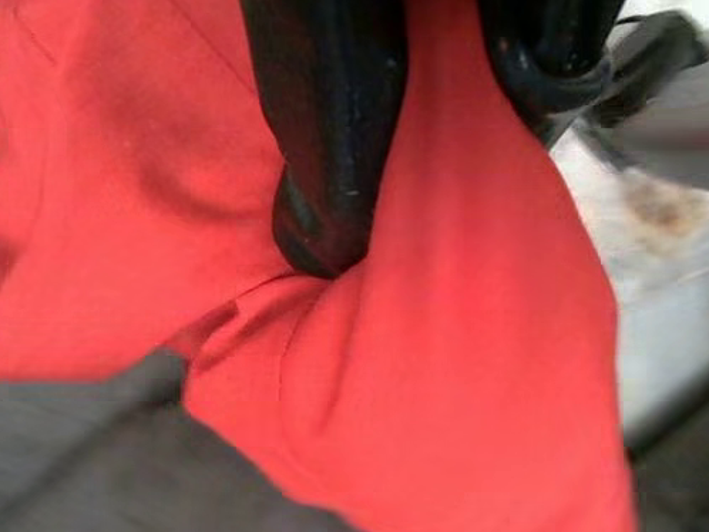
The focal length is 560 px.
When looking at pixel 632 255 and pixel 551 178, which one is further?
pixel 632 255

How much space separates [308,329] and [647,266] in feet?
2.986

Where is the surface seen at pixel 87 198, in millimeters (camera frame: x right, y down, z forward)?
(-46, -12, 99)

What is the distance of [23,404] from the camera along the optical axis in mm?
249

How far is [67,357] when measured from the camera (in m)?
0.121

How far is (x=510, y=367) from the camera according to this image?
0.200 feet

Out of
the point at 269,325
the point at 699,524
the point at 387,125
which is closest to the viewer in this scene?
the point at 387,125

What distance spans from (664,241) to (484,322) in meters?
0.918

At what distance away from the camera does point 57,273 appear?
0.346 feet

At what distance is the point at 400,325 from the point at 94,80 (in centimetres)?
7.0

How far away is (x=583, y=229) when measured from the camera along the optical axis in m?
0.062

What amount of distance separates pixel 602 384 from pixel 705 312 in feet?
3.328

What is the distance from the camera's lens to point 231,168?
0.100m

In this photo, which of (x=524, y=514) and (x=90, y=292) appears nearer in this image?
(x=524, y=514)

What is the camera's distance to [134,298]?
0.345ft

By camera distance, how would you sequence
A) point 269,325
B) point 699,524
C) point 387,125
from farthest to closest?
point 699,524
point 269,325
point 387,125

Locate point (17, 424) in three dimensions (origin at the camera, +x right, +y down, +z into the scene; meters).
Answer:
(-0.148, 0.070, 0.250)

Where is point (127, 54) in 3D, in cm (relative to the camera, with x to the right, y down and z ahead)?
(-3.8, -3.5, 9.6)

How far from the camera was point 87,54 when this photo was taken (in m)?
0.095

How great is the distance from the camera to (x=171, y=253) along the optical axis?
100 millimetres

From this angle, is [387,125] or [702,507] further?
[702,507]

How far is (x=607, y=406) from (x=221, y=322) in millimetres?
64
